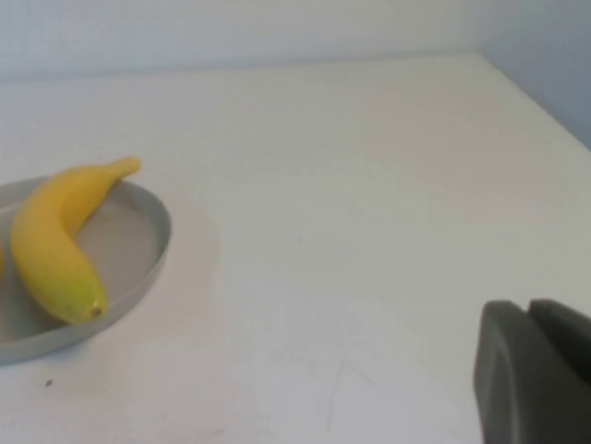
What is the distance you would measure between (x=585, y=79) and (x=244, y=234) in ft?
1.79

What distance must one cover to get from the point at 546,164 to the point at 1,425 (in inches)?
17.70

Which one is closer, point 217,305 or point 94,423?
point 94,423

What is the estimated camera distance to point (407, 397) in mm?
312

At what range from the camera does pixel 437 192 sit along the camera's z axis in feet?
1.58

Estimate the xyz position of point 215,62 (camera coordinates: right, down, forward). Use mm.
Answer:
(-96, -192, 725)

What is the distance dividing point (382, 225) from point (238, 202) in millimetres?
116

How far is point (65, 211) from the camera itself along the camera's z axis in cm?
40.2

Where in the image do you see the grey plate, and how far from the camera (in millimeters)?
(125, 234), 437 millimeters

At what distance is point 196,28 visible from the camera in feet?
2.29

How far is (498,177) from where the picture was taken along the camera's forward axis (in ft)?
1.64

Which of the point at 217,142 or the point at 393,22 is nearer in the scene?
the point at 217,142

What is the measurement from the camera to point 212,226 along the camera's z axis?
448mm

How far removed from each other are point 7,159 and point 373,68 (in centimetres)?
41.5

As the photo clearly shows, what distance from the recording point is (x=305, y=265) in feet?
1.33

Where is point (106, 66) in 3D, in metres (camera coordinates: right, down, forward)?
(-0.220, -0.181, 0.705)

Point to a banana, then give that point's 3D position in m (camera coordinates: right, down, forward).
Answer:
(56, 240), at (-0.141, 0.011, 0.355)

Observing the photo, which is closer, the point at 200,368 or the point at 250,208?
the point at 200,368

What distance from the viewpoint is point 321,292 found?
0.38 m
